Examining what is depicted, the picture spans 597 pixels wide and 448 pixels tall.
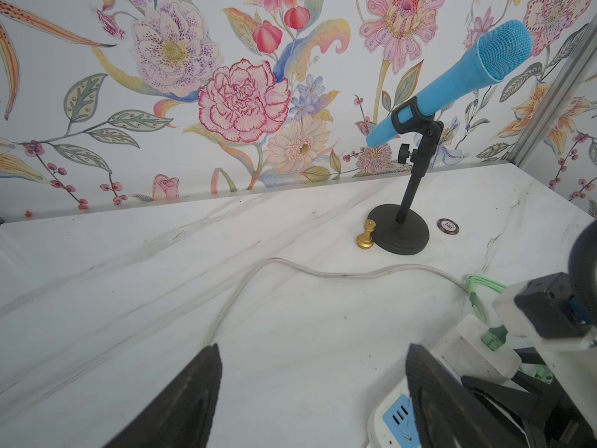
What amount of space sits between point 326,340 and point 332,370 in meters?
0.032

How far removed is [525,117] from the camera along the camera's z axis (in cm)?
62.2

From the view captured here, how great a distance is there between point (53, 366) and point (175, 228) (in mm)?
208

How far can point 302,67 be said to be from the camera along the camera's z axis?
0.424 metres

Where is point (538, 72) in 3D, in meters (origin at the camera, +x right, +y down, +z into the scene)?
(0.567, -0.335, 0.547)

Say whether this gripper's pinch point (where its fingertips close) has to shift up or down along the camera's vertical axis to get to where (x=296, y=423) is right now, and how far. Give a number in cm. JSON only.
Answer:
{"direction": "down", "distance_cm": 14.0}

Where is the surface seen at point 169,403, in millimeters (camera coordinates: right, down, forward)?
(-34, 45, 70)

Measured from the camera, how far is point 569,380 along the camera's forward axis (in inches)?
6.22

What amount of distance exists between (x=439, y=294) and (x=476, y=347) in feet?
0.457

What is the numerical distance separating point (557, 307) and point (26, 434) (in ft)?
1.481

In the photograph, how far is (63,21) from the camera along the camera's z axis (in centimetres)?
32.9

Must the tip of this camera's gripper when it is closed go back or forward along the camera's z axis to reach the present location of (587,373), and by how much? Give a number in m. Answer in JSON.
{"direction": "forward", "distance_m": 0.063}

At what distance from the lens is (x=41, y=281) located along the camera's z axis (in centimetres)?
36.4

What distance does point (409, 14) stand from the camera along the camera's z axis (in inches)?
16.14

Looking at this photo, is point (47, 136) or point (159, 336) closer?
point (159, 336)

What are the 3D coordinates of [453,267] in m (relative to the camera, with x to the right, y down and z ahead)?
(0.256, 0.067, 0.400)

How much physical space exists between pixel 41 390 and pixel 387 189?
577 mm

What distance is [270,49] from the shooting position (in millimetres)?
397

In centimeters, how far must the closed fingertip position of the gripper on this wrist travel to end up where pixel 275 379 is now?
22.3

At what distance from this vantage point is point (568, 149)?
0.588 meters

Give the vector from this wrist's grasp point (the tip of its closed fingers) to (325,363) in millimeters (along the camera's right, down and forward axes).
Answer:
(26, 105, 202)

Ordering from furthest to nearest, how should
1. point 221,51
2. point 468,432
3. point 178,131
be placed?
point 178,131 → point 221,51 → point 468,432

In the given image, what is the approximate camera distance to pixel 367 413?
264mm

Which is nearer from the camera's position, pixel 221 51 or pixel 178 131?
pixel 221 51

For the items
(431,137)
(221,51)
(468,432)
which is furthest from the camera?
(221,51)

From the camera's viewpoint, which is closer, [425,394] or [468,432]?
[468,432]

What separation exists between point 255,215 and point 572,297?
40.9cm
